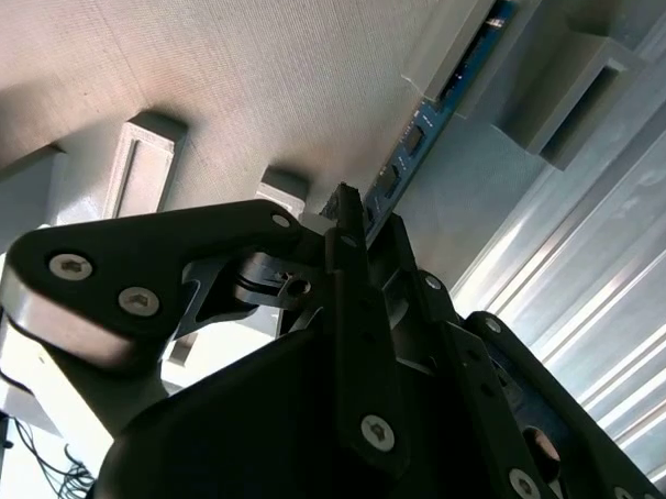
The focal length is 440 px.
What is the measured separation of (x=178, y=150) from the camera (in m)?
0.151

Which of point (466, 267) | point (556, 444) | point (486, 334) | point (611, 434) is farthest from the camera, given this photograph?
point (611, 434)

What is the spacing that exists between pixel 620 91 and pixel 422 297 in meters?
0.079

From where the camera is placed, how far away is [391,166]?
14.4 cm

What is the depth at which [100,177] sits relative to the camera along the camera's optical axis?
16.2cm

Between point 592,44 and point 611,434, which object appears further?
point 611,434

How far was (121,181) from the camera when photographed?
150 millimetres

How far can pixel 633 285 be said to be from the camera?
7.43 inches

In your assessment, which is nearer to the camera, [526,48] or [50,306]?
[50,306]

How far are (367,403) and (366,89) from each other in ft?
0.350

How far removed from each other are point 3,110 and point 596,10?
198 millimetres

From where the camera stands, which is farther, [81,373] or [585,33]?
[585,33]

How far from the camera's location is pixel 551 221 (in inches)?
6.83

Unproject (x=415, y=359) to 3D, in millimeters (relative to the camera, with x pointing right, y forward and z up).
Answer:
(20, 105, -27)

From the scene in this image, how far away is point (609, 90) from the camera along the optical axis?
11.9 cm

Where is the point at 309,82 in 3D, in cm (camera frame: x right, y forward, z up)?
(-0.8, 14.3, 5.5)

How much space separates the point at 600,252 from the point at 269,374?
0.163 m

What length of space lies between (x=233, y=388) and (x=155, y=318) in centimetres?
1.8

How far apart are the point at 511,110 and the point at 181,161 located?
0.382ft

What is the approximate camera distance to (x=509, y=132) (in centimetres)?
14.3

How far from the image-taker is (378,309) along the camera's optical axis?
9.5 cm

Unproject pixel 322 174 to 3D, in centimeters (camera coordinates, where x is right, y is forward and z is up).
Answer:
(-0.4, 15.9, 2.7)

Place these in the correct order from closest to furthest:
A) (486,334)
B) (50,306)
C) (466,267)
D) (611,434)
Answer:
(50,306) < (486,334) < (466,267) < (611,434)
